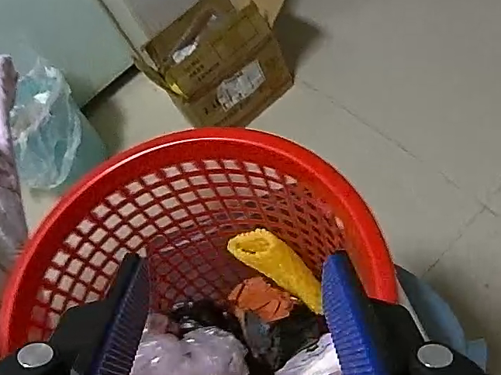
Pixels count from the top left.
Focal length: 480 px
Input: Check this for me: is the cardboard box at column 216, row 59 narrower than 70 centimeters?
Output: yep
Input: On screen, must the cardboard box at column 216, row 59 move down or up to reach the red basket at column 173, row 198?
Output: down
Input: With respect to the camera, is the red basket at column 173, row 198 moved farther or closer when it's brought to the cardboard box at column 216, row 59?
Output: farther
